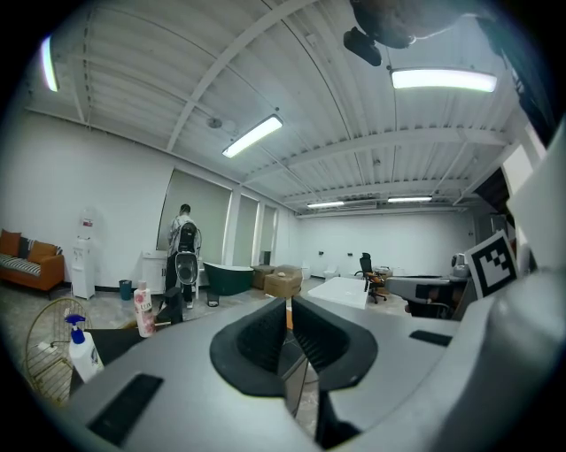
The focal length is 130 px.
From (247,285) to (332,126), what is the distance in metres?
3.51

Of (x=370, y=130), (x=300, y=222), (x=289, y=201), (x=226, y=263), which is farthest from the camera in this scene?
(x=300, y=222)

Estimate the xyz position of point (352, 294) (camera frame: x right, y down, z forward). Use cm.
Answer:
(98.8, 99.3, 166.0)

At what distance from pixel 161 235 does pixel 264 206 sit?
9.555 ft

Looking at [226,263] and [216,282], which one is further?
[226,263]

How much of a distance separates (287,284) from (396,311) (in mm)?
2316

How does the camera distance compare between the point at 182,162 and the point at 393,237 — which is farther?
the point at 393,237

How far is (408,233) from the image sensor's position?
3221mm

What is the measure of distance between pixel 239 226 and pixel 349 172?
305.2 centimetres

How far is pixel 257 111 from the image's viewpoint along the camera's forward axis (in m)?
1.47

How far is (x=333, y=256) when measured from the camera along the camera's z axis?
4.55 meters

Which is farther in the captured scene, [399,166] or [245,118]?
[399,166]

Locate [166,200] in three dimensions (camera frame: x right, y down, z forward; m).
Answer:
(-2.351, -0.520, 2.171)

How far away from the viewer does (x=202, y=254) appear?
9.080ft

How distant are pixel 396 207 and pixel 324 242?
2.75m

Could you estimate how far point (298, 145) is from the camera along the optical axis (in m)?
2.12

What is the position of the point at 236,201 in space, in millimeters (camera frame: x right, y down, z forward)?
(-1256, -665, 3437)

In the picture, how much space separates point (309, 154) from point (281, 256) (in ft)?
11.39

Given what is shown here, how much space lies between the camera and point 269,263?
446.8 centimetres

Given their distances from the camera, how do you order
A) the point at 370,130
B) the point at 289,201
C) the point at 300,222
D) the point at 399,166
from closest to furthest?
the point at 370,130 → the point at 399,166 → the point at 289,201 → the point at 300,222

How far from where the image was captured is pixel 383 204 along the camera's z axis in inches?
146.89

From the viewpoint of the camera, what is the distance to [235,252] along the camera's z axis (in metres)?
3.40

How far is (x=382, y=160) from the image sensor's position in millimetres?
2064
